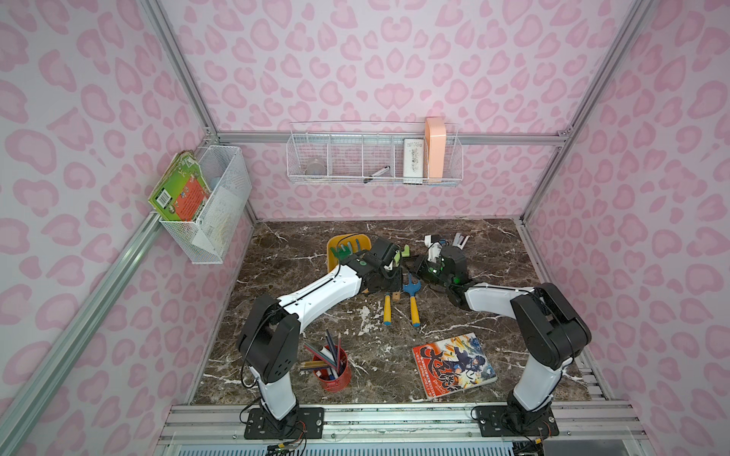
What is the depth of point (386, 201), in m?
1.210
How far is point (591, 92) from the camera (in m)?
0.857
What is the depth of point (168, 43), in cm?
74.4
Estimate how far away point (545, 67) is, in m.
0.829
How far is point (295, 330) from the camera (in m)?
0.462
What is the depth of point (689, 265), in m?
0.635
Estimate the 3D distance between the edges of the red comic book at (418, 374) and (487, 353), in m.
0.220
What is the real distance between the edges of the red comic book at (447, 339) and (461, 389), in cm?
13.9
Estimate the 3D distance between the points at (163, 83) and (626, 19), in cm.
122.3
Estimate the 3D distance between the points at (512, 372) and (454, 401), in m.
0.196
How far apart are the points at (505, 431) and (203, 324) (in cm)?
94.7
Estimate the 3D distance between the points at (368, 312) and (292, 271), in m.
0.336
